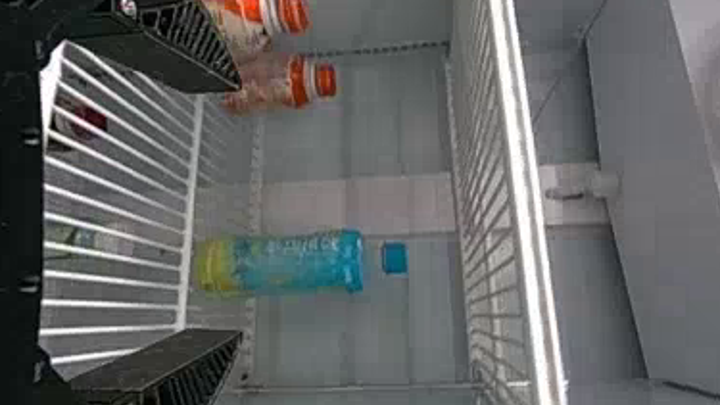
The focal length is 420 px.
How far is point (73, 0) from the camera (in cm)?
9.2
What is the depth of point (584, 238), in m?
0.543
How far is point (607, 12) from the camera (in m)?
0.530
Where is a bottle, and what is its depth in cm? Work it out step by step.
Pixel: (285, 79)
Opposite edges: (276, 55), (281, 105)
Span in the image = √((281 − 276)² + (105 − 55)²) = 50 px
Physical span ≈ 5.5 cm
Depth = focal length × physical span ÷ span in the image = 420 × 5.5 ÷ 50 = 46.2 cm
